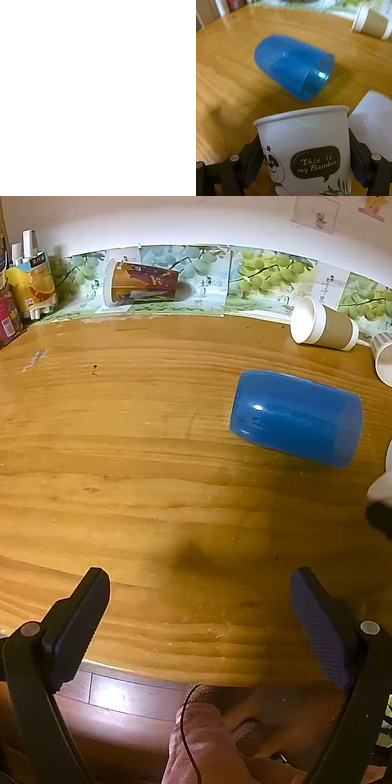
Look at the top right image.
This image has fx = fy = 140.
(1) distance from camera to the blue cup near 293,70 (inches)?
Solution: Looks like 5.7in.
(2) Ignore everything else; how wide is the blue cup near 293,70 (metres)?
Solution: The blue cup near 293,70: about 0.062m.
